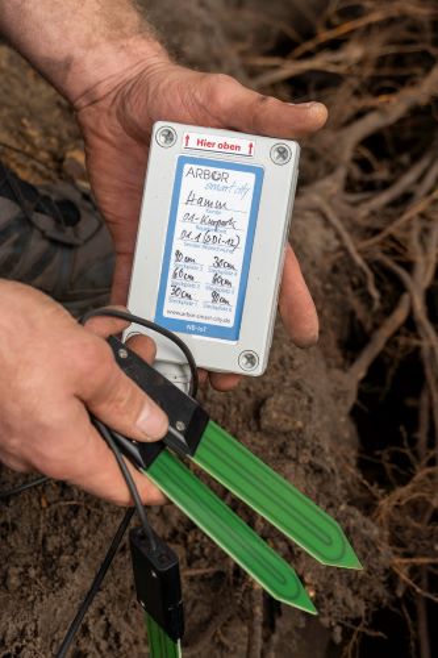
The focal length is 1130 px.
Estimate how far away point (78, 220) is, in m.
0.780
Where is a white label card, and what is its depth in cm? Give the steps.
Position in the image: (208, 246)
Edge pixels: (196, 333), (220, 161)
Size in the image = √((220 - 196)² + (333 - 161)²) = 174 px
Physical size ≈ 9.1 cm
Depth = focal length × physical size / size in the image = 1130 × 9.1 / 174 = 59.1 cm
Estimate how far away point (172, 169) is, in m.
0.597
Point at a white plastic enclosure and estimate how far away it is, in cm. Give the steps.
Position in the image: (215, 244)
Edge pixels: (207, 367), (220, 130)
Size in the image = √((220 - 207)² + (367 - 130)²) = 237 px
Physical size ≈ 12.4 cm
Depth = focal length × physical size / size in the image = 1130 × 12.4 / 237 = 59.1 cm
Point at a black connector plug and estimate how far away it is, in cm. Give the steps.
Position in the image: (158, 582)
Edge pixels: (140, 528), (176, 640)
Size in the image = √((176 - 140)² + (640 - 528)²) = 118 px
Physical size ≈ 5.3 cm
Depth = focal length × physical size / size in the image = 1130 × 5.3 / 118 = 50.8 cm
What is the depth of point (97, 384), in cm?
49.6
